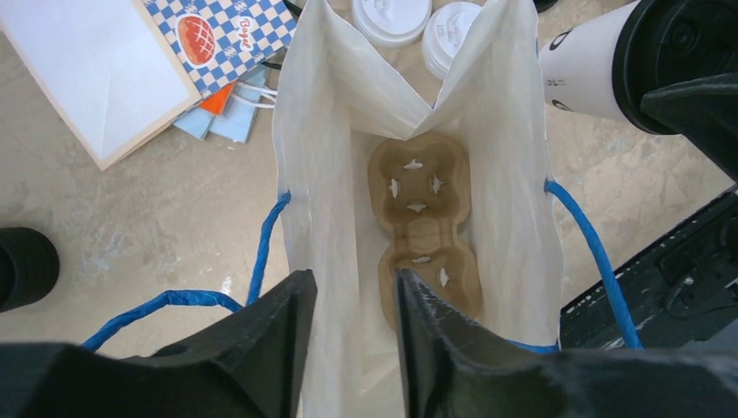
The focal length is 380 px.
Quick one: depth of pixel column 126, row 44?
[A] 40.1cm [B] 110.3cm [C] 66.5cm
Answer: A
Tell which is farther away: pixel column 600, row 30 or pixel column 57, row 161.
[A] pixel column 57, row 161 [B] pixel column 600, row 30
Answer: A
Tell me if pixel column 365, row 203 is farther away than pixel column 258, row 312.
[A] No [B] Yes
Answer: B
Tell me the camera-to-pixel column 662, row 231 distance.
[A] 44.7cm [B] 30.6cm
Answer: A
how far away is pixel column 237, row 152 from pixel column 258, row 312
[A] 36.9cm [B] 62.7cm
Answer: A
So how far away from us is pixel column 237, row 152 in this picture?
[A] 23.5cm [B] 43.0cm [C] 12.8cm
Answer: B
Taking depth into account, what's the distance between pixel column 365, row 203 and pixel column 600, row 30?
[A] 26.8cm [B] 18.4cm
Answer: A
